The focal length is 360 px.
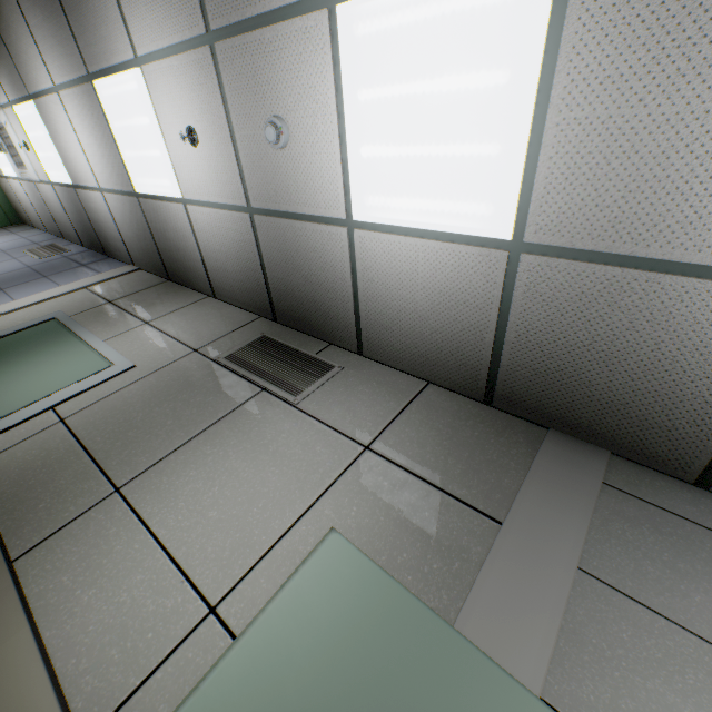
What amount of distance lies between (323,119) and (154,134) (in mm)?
2010

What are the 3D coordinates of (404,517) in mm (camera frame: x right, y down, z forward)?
(225, 754, 1657)

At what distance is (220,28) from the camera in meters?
2.10

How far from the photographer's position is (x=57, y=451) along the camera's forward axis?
85.7 inches

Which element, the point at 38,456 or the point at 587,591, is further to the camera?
the point at 38,456

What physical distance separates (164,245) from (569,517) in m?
4.42

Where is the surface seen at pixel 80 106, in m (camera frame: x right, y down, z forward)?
(-2.84, -2.57, 3.67)

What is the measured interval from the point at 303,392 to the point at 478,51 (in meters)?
1.97

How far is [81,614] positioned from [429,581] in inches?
55.1

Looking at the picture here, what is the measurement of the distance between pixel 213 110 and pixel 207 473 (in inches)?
94.9

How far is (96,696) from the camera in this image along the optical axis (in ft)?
3.98

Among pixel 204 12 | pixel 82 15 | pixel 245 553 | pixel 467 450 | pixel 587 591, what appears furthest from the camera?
pixel 82 15

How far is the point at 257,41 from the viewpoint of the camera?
1.98 metres

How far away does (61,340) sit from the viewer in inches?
131

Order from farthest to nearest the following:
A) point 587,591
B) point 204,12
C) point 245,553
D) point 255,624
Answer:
point 204,12 > point 245,553 > point 587,591 > point 255,624

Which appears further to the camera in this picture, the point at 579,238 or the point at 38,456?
the point at 38,456

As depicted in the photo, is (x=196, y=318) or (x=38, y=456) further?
(x=196, y=318)

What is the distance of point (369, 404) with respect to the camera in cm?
231

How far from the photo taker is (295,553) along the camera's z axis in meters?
1.56

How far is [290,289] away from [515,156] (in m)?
1.89

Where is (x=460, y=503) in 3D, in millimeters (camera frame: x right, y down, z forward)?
(495, 702, 1695)

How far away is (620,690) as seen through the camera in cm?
112

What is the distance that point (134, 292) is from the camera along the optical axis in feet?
13.9
